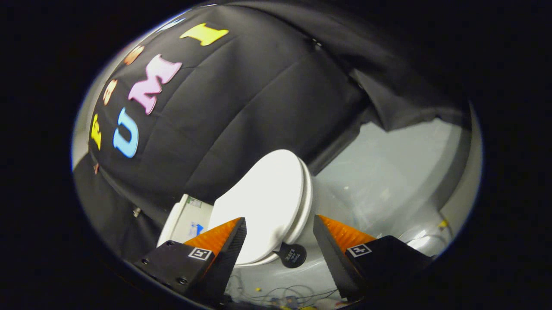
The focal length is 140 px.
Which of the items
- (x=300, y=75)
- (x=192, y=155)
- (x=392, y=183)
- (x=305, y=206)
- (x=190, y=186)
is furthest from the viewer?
(x=190, y=186)

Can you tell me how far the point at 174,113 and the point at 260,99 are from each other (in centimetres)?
45.0

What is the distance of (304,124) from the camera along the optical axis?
2.282ft

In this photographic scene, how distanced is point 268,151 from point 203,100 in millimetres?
446

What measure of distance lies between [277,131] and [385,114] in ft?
2.17

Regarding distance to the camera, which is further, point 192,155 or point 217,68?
point 192,155

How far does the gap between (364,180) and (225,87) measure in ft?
2.60

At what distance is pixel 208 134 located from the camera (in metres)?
0.62

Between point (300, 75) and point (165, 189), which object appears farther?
point (165, 189)

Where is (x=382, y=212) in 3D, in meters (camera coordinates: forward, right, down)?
(0.379, 0.373, 0.213)

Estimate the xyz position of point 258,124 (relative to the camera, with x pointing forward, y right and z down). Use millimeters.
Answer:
(652, -104, -202)

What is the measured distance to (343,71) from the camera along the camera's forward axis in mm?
583

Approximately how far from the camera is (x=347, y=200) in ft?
1.75

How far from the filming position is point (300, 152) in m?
0.77

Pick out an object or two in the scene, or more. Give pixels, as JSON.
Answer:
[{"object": "closed toilet lid", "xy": [263, 202]}]

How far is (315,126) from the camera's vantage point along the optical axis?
712mm

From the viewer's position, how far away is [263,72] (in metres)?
0.54

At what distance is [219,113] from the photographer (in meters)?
0.59
